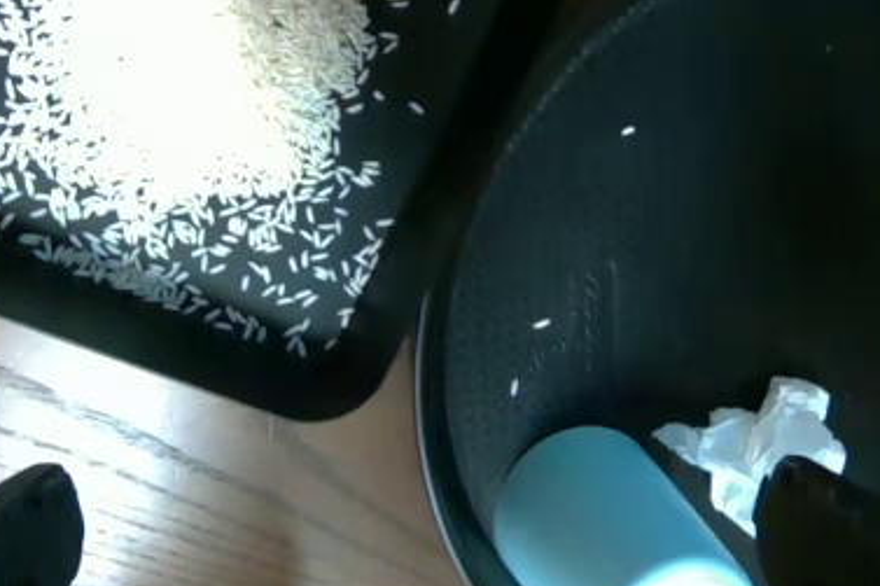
is the tissue at (750, 440) on the right or left of the robot hand in this shot?
A) right B) left
A)
On screen, must the pale blue cup at (615, 556) move down or up to reach the tissue at (750, 440)?
A) up B) down
A)
State whether the gripper appears to the left or right of the pale blue cup at (615, 556) in the photo.
A) left B) right
A)
Would a 200 millimetres advance of the gripper push its fingertips past the spot where they're even with the pale blue cup at (615, 556)?
A) Yes B) No
A)
Would the gripper's fingertips pass the tissue at (750, 440) on a forward move of 300 millimetres?
A) Yes B) No
A)
